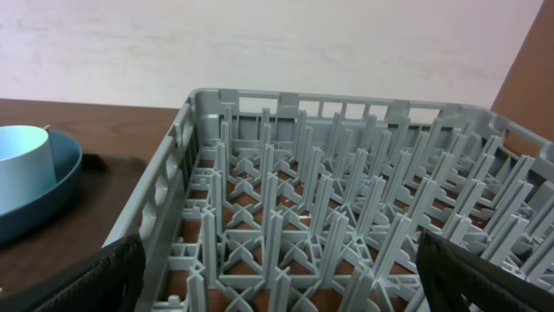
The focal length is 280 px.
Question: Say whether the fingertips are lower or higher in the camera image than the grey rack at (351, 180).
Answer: lower

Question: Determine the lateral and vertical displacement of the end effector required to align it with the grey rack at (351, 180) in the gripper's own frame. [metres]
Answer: right: 0.094 m / down: 0.103 m

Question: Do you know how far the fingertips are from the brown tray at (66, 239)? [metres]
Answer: about 0.291 m

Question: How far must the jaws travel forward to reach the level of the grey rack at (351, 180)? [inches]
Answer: about 9.2 in

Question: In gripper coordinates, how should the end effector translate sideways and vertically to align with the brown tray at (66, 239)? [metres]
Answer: left: 0.215 m / down: 0.127 m

